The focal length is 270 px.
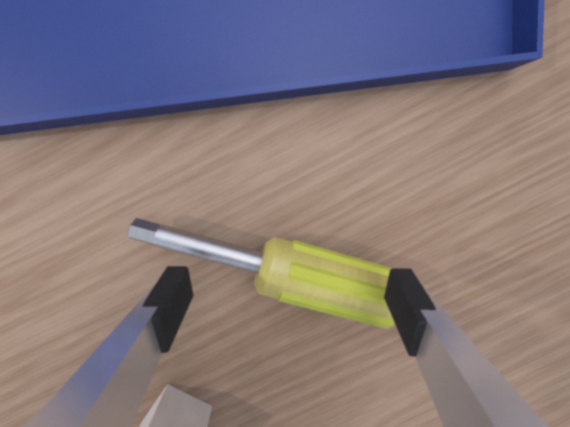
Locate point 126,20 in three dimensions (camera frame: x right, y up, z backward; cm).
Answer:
(-5.8, 7.1, -9.8)

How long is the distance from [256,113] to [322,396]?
0.457 ft

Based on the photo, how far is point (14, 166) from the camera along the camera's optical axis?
107mm

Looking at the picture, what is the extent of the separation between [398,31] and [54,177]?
0.15 meters

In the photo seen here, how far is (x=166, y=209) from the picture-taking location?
11.4 centimetres

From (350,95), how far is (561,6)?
9.5 centimetres

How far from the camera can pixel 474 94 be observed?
0.12 m

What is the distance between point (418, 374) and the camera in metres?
0.14

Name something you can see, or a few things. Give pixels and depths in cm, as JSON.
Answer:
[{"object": "screwdriver", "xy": [289, 271], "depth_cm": 9.8}]

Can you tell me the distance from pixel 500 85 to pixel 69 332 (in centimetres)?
21.7

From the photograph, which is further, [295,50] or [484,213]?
[484,213]

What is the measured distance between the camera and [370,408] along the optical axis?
0.14m

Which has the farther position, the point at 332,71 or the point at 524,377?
the point at 524,377

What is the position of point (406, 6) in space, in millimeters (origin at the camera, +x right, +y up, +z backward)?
(47, 80, -104)

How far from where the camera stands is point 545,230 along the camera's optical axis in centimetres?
12.8

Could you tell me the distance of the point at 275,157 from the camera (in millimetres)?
114

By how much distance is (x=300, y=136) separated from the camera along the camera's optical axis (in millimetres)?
113
